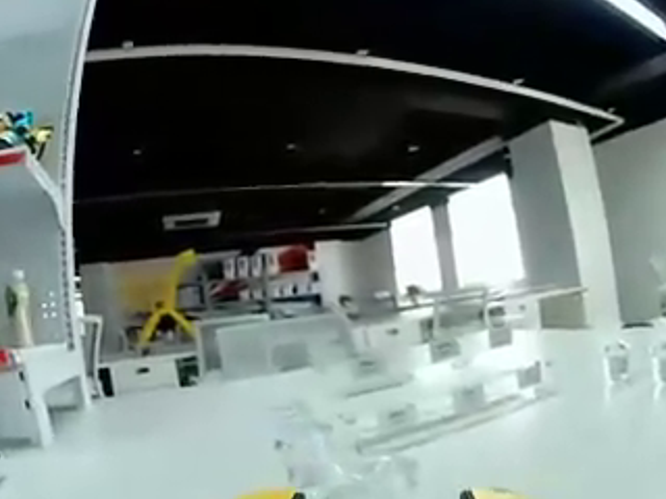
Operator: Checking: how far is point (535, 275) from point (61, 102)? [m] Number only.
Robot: 4.81
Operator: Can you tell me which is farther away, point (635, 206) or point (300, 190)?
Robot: point (300, 190)
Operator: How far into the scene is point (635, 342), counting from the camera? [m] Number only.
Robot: 0.79
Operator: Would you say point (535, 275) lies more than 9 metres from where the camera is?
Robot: no
